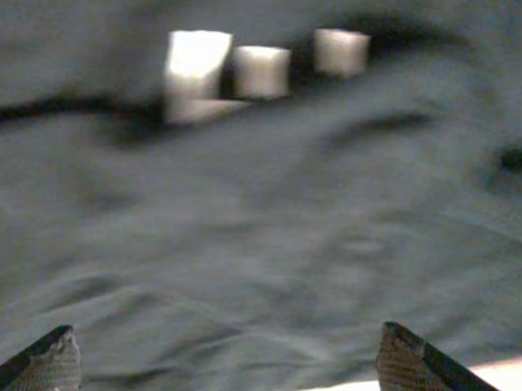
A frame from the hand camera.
How far apart are the jaw tips and the black garment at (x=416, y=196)? A rough figure will do.
165 millimetres
